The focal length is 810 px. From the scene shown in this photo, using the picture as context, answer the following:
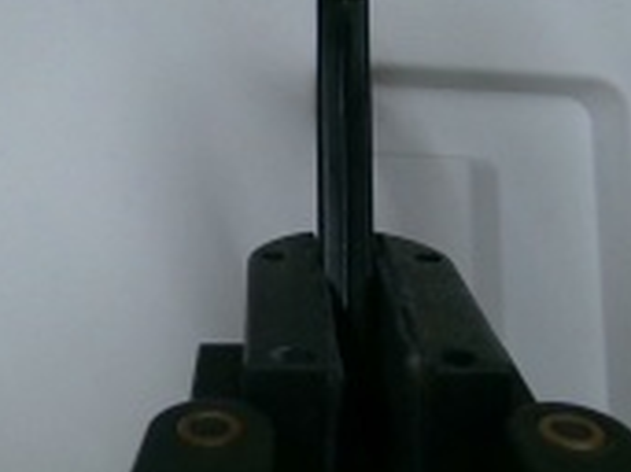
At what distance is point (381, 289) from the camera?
0.092m

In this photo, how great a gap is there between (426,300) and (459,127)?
7.1 centimetres

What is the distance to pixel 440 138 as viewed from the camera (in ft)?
0.492

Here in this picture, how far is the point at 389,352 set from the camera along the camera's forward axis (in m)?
0.084

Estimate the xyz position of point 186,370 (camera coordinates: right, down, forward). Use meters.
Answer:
(-0.021, 0.022, 0.131)

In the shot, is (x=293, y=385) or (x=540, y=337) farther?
(x=540, y=337)

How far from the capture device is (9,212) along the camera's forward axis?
0.129 meters

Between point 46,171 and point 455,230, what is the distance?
73 mm

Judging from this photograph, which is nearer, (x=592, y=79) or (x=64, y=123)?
(x=64, y=123)

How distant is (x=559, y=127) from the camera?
0.155 meters

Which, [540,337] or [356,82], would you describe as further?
[540,337]

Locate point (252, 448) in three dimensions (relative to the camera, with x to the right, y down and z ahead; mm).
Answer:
(-5, 18, 67)

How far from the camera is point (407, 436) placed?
7.6 cm

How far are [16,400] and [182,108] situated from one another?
0.181 ft

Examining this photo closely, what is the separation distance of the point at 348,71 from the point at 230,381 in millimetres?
38

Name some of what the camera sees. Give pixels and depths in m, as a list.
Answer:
- lid [35, 167]: 0.130 m
- thin black handle [341, 112]: 0.094 m

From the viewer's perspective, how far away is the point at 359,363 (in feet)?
0.294

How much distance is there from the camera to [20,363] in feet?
0.411
